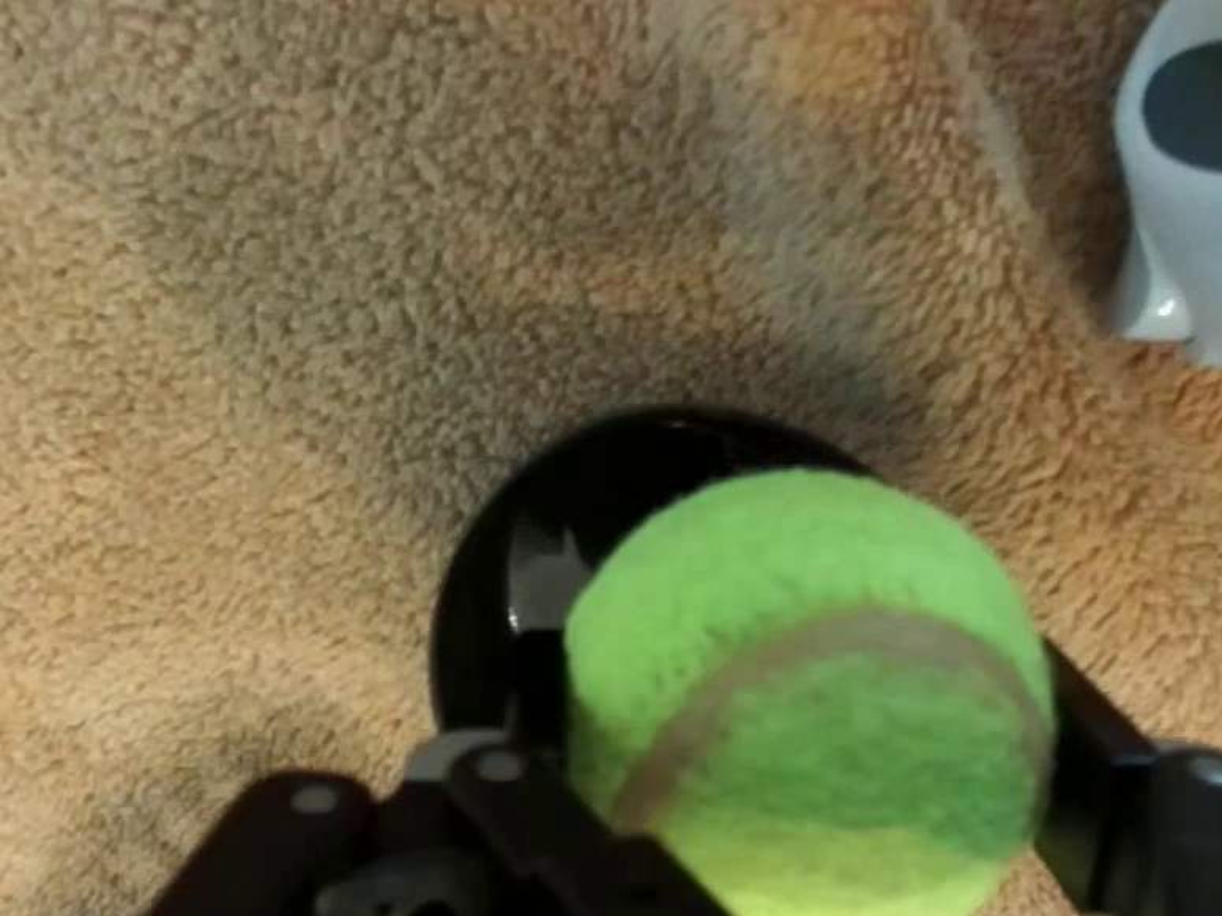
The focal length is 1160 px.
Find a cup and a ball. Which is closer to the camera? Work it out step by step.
Cup: at (634, 464), depth ≈ 17.5 cm
Ball: at (808, 711), depth ≈ 13.0 cm
Depths: 13.0 < 17.5
Closer: ball
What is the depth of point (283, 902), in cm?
9.9
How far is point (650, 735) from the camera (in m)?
0.133
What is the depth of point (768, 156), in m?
0.180
